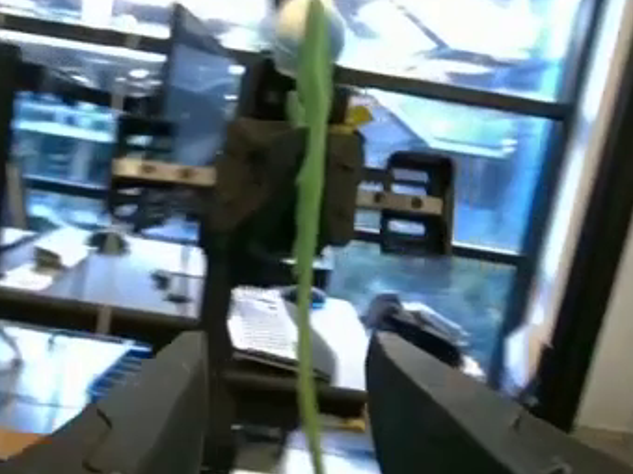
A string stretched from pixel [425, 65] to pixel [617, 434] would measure 2.20 metres.
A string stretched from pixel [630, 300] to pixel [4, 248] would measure 3.17 metres.
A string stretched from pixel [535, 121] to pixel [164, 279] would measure 2.88 metres.
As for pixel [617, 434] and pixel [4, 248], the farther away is pixel [617, 434].
